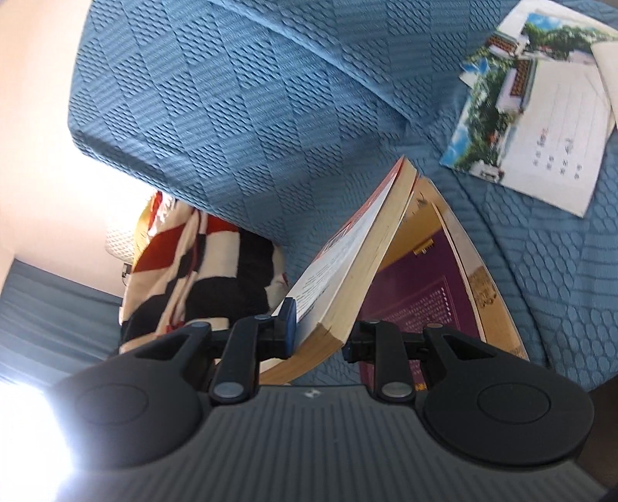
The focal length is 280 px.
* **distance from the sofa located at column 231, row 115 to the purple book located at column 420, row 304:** 0.352 m
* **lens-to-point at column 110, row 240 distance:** 1.900 m
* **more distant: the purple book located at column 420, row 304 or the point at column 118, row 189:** the point at column 118, row 189
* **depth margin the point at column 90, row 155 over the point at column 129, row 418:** 0.358 m
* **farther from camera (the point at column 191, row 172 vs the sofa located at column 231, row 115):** the point at column 191, row 172
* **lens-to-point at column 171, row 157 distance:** 0.428 m
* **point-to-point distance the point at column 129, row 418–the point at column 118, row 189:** 1.978 m
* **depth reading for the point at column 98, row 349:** 2.111 m
